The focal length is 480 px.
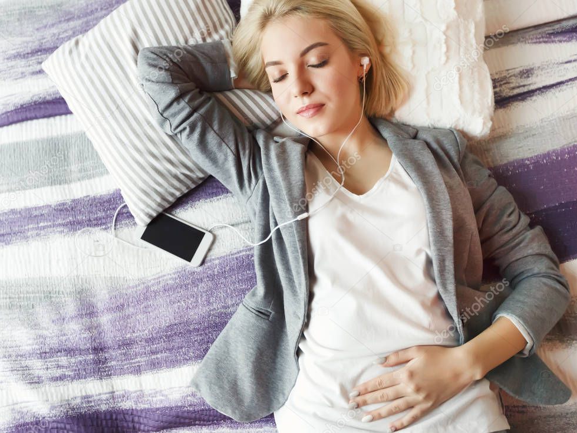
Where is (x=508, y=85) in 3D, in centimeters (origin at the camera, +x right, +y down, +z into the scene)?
(62, -37, 134)

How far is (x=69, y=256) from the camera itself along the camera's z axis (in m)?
1.32

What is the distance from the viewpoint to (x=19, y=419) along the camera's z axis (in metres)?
1.26

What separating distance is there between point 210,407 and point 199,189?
0.58 meters

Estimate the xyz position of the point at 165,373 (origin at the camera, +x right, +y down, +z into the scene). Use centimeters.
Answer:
(-32, 41, 126)

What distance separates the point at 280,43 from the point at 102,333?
0.89m

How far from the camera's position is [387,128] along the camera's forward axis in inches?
49.9

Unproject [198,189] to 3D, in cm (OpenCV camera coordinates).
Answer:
(-25, -8, 134)

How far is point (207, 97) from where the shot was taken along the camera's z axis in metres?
1.20

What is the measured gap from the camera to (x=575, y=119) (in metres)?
1.30

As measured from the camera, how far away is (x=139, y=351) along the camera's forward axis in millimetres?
1276

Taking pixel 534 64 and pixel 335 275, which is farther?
pixel 534 64

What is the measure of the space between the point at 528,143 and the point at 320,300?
729 mm

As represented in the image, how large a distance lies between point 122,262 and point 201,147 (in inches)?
16.1

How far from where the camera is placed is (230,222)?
1.32m

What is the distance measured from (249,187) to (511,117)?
761 millimetres

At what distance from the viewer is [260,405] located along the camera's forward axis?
1.18 metres

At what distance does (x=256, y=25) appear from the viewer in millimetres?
1207

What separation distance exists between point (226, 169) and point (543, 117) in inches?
34.8
